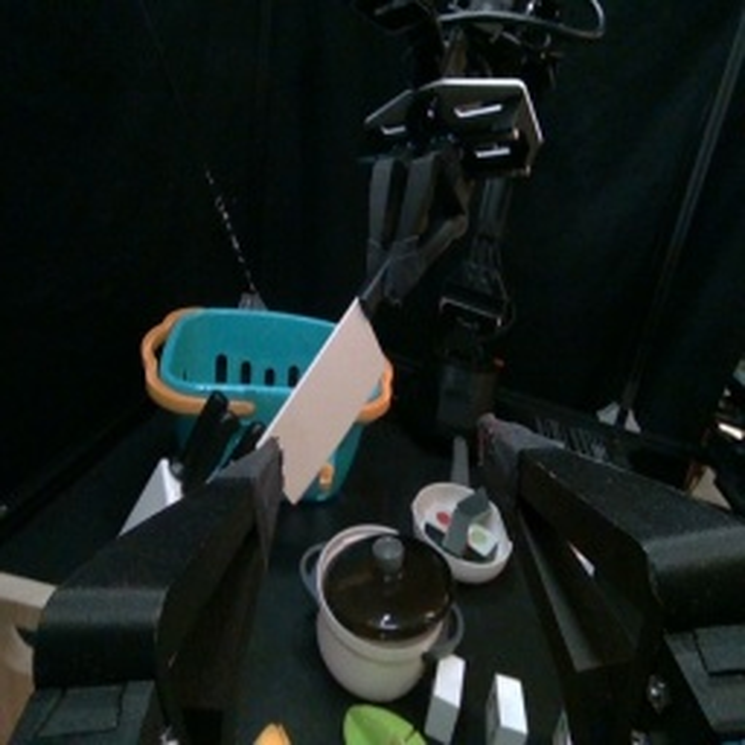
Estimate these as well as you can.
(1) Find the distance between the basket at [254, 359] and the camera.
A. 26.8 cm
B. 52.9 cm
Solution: B
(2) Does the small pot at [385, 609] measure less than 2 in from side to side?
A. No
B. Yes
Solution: A
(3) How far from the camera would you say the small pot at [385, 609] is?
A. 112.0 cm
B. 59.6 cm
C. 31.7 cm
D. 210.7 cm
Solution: C
